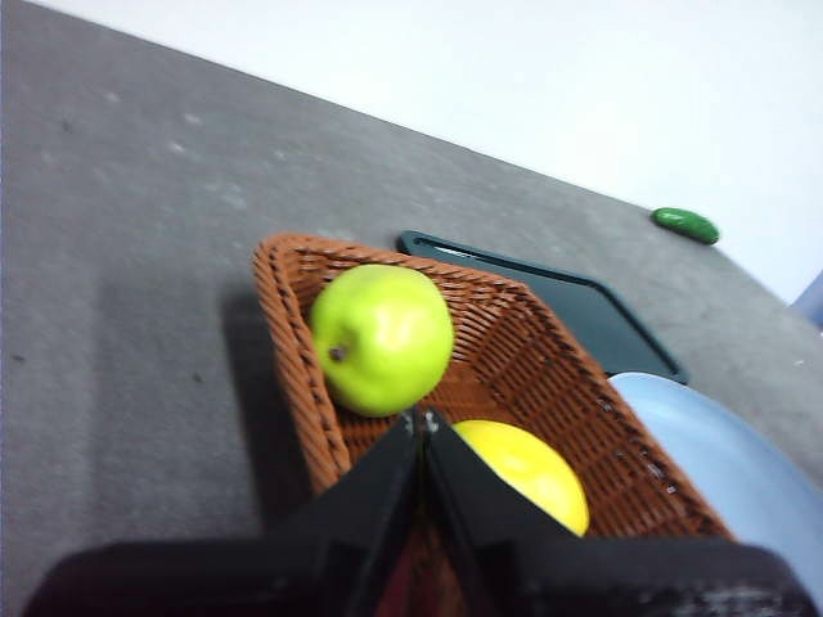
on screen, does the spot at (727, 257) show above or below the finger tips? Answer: Above.
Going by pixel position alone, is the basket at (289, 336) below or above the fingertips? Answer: Above.
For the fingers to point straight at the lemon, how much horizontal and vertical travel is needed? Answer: 4 centimetres right, 7 centimetres down.
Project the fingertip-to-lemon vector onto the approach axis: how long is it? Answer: About 8 centimetres.
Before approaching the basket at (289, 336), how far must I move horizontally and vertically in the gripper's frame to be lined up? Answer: 5 centimetres left, 2 centimetres down.
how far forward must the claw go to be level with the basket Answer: About 10 centimetres.
